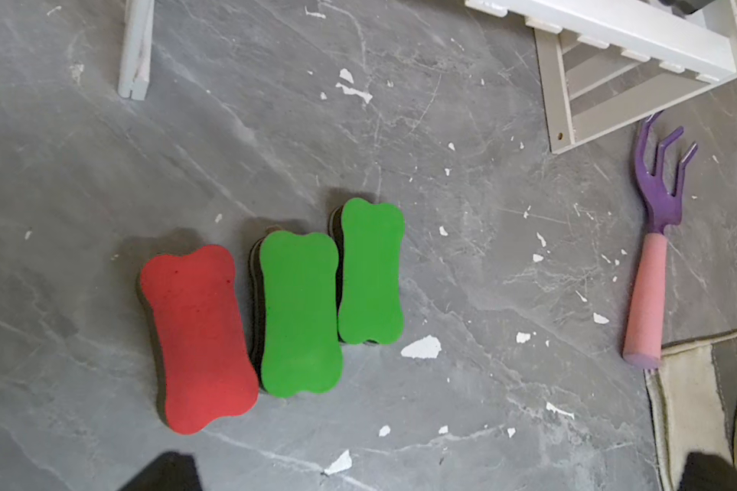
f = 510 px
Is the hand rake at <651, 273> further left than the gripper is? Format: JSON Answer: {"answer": false}
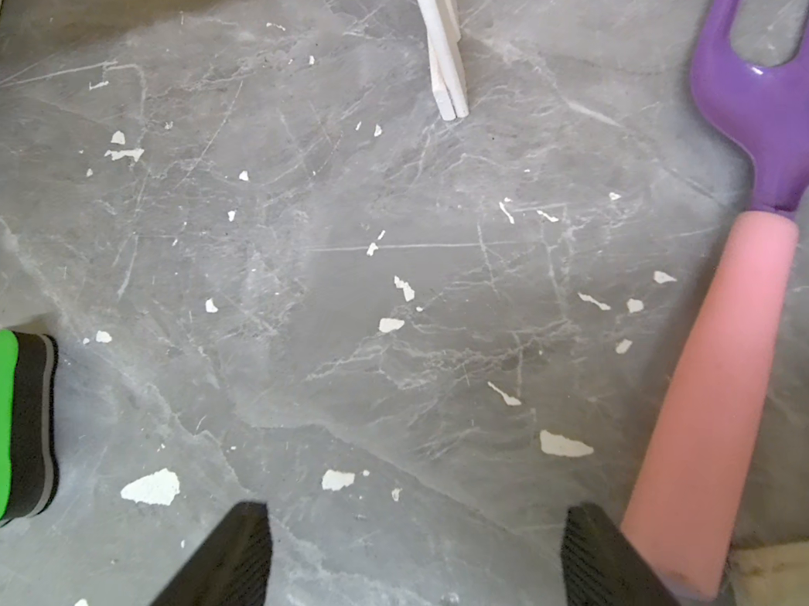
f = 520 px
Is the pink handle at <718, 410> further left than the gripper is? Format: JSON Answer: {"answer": false}
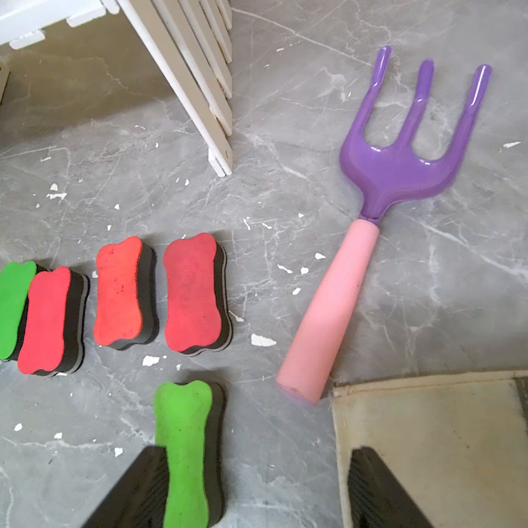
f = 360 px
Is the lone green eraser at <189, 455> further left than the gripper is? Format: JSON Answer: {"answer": true}
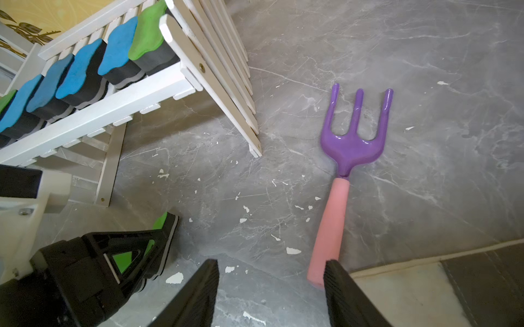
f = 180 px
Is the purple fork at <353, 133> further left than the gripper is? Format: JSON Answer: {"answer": false}
